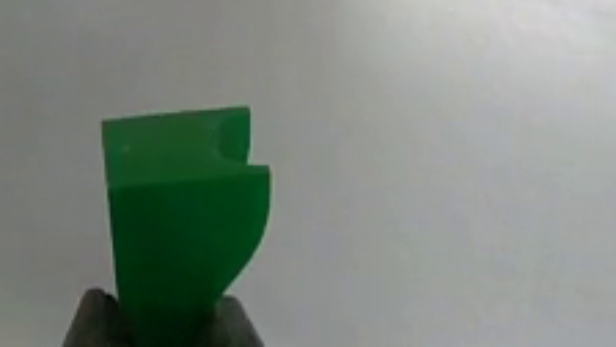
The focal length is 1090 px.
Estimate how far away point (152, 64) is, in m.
0.243
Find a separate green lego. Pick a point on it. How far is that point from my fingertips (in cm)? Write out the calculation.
Where the fingertips would meet: at (163, 321), depth ≈ 14.9 cm
Separate green lego: at (185, 185), depth ≈ 12.6 cm
Forward = object depth - fingertip depth = 12.6 - 14.9 = -2.3 cm
Right of the fingertips ≈ 0.3 cm
Down from the fingertips ≈ -1.9 cm
Distance = √(forward² + right² + down²) = √((-2.3)² + 0.3² + (-1.9)²) = 3.0 cm
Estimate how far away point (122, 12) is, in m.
0.241
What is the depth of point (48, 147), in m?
0.250
